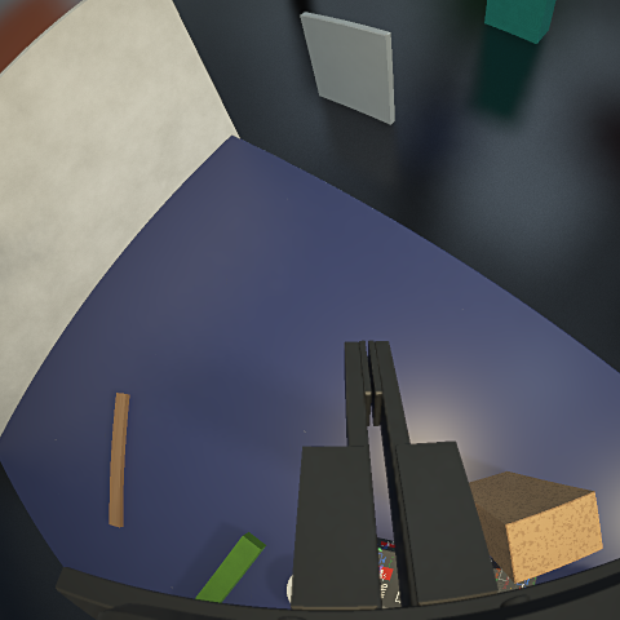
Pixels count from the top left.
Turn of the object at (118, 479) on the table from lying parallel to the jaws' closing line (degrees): 88
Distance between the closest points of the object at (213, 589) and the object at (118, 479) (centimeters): 14.2
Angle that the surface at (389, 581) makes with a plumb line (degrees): 90
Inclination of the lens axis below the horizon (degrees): 68
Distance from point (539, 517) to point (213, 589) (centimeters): 37.7
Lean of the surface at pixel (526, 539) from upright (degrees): 90
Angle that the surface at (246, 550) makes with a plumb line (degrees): 90
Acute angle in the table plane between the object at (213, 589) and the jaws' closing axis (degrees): 55
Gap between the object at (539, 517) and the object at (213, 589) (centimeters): 22.4
